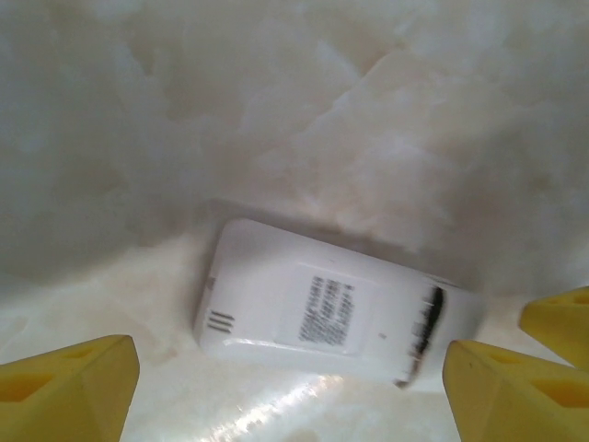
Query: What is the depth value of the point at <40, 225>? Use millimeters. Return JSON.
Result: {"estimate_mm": 122}
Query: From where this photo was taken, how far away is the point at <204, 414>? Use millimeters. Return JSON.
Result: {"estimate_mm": 145}
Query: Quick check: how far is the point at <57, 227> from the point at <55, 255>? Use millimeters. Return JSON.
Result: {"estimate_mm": 10}
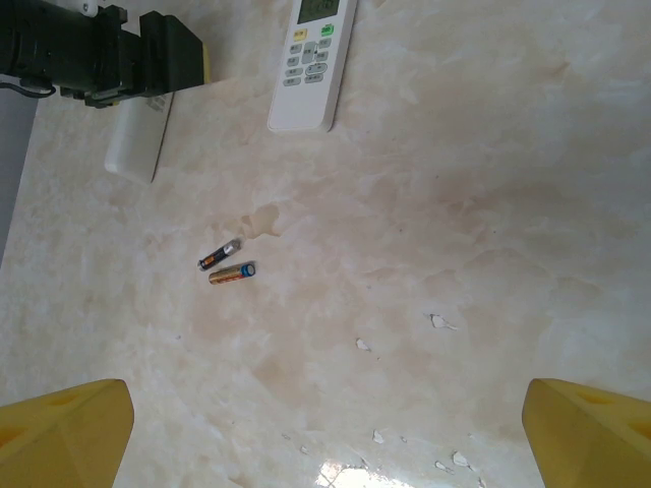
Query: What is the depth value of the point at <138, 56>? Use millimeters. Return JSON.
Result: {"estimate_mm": 313}
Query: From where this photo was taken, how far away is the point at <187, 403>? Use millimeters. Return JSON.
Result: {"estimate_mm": 327}
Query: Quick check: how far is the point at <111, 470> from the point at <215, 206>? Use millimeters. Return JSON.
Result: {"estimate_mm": 283}
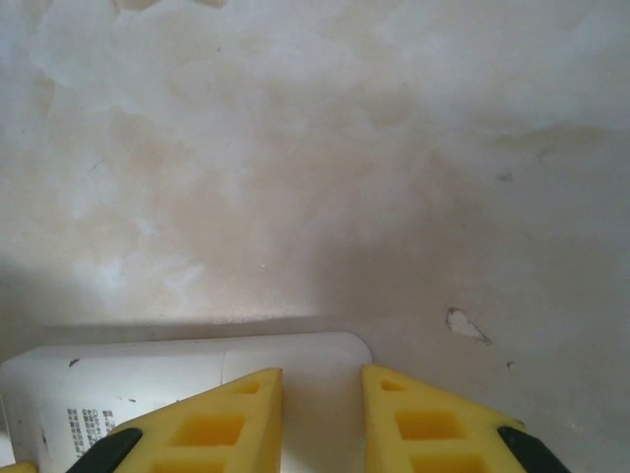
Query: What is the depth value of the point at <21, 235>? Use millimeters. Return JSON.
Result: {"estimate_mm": 138}
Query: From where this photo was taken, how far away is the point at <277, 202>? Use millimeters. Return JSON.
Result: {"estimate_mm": 106}
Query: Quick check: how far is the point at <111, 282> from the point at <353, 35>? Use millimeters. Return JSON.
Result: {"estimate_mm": 106}
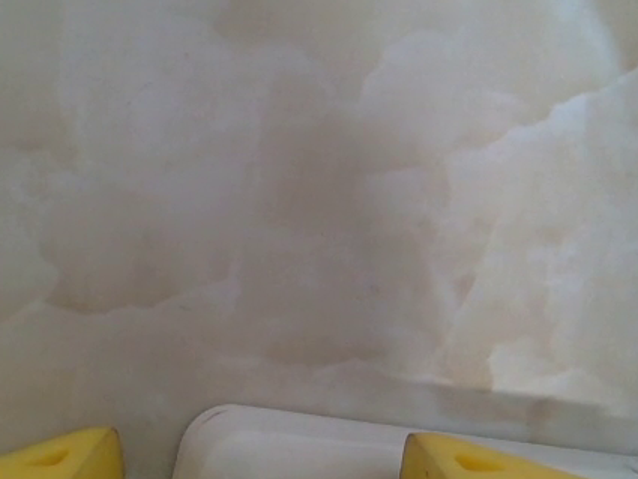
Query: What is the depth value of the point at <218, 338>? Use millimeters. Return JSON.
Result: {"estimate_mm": 98}
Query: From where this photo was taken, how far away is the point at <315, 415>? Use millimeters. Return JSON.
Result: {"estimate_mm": 104}
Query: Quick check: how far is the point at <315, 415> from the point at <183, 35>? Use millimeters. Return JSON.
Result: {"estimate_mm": 67}
